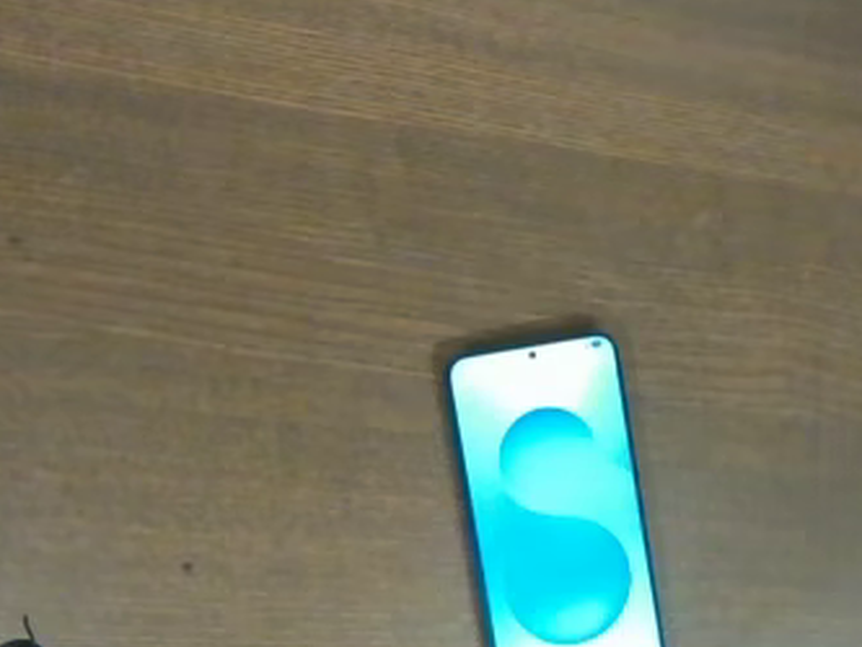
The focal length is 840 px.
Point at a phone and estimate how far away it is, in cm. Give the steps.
Location: (539, 407)
Endpoints: (474, 539), (643, 512)
Apparent size = sqrt((643 - 474)**2 + (539 - 512)**2) = 171 px
Physical size ~ 7.5 cm
Distance from the camera = focal length * physical size / apparent size = 840 * 7.5 / 171 = 36.8 cm
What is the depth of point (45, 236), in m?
0.333
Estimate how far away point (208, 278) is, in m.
0.344
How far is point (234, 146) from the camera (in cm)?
34.6
